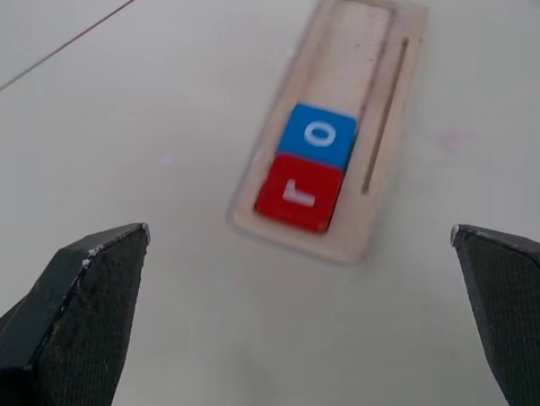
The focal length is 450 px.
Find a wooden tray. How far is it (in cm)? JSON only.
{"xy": [353, 69], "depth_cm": 21.5}
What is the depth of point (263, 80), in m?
0.206
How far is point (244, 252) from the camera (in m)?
0.165
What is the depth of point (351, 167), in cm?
18.6
